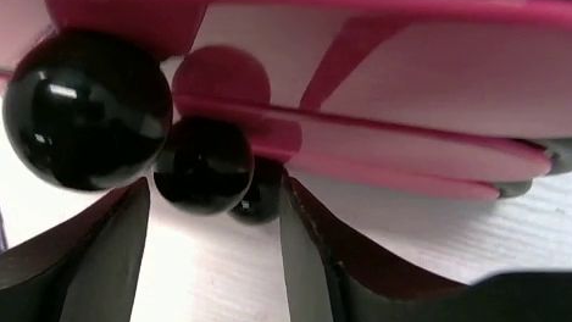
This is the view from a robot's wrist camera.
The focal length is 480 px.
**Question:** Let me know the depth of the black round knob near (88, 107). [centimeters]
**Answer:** It's 7.8cm away.

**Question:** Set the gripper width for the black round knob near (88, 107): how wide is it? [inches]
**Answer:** 1.1in wide.

